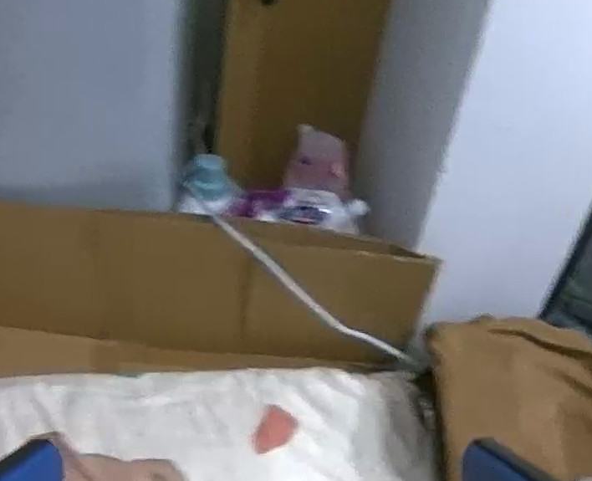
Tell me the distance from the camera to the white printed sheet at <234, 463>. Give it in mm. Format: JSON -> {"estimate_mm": 698}
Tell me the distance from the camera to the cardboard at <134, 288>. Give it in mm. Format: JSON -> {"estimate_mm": 840}
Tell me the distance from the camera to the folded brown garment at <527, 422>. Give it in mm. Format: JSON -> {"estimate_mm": 676}
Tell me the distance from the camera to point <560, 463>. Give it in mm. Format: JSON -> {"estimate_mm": 643}
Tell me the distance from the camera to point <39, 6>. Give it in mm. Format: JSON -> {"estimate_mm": 705}
